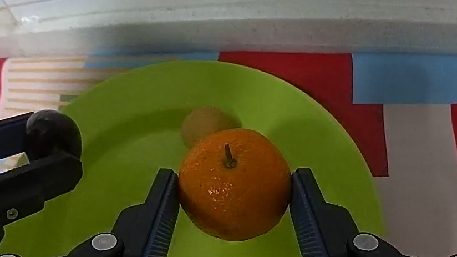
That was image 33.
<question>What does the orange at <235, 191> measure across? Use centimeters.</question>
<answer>3.7 cm</answer>
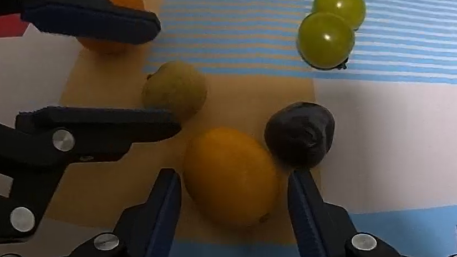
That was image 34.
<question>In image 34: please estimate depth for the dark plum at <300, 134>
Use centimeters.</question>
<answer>12.4 cm</answer>
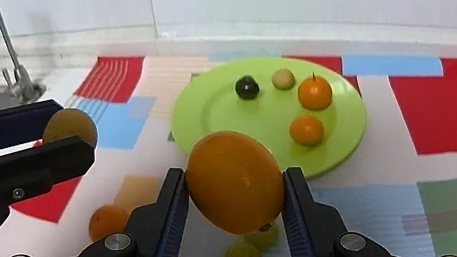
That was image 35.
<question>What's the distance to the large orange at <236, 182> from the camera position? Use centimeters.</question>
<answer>10.3 cm</answer>
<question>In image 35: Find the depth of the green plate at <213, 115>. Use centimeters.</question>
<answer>40.0 cm</answer>
